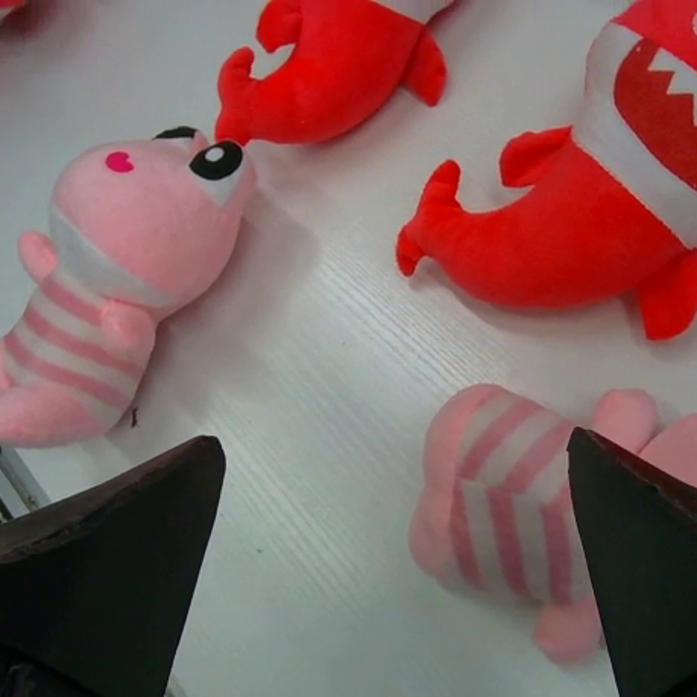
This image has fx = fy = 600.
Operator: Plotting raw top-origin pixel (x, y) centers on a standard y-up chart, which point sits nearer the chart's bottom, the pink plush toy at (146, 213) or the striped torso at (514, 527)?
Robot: The pink plush toy.
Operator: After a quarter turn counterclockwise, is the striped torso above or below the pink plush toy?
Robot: Above.
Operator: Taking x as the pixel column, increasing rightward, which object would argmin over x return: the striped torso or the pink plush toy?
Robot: The pink plush toy.
